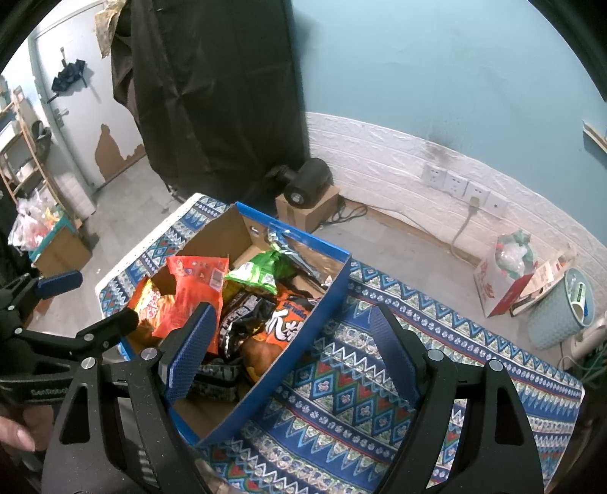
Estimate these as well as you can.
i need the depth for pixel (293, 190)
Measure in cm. 88.5
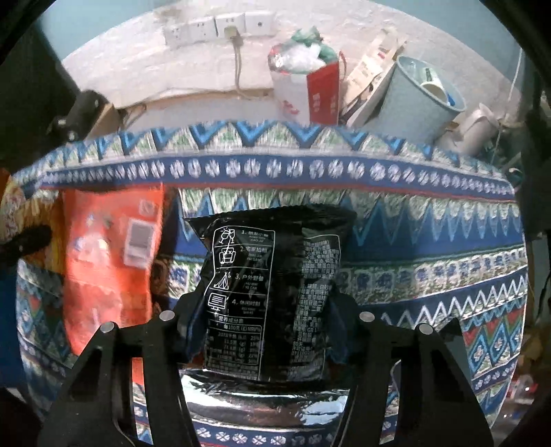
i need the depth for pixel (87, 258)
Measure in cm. 10.5
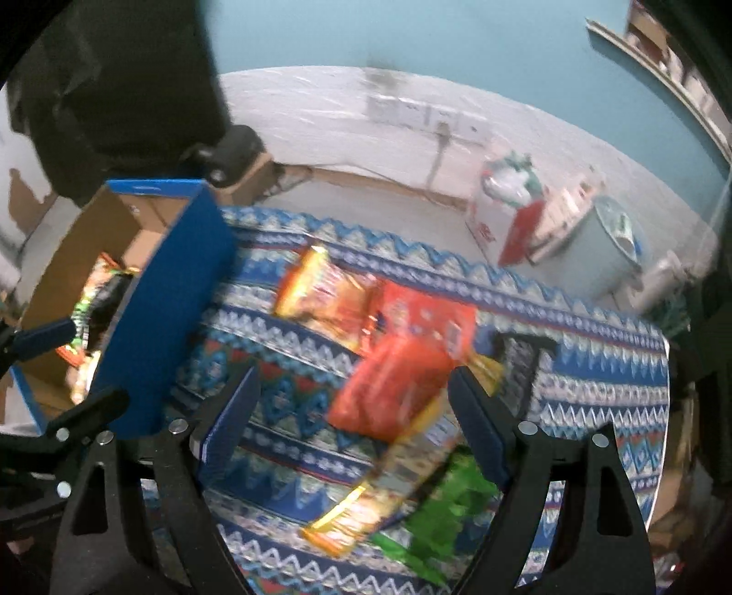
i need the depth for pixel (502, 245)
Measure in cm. 64.1
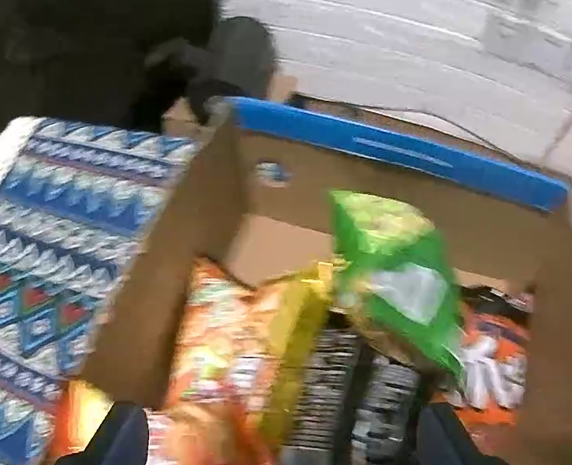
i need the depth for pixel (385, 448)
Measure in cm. 20.3
